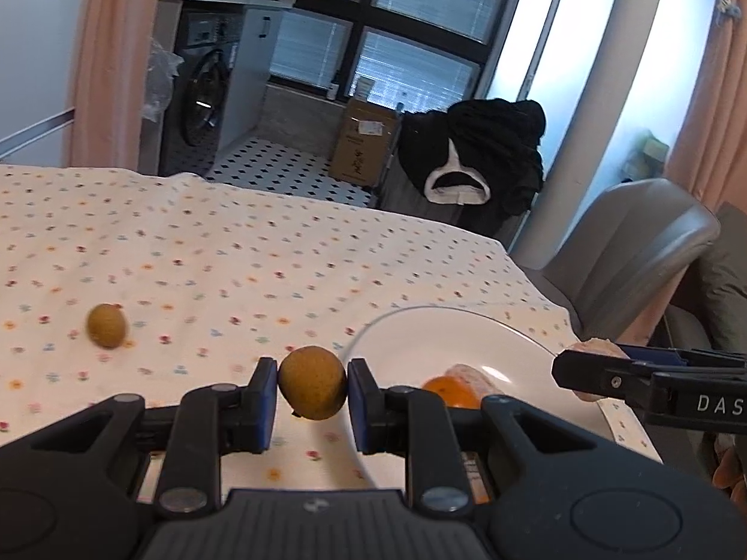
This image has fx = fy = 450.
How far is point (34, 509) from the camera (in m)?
0.049
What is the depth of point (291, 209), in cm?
47.7
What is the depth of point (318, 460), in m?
0.233
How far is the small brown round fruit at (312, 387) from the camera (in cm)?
14.6
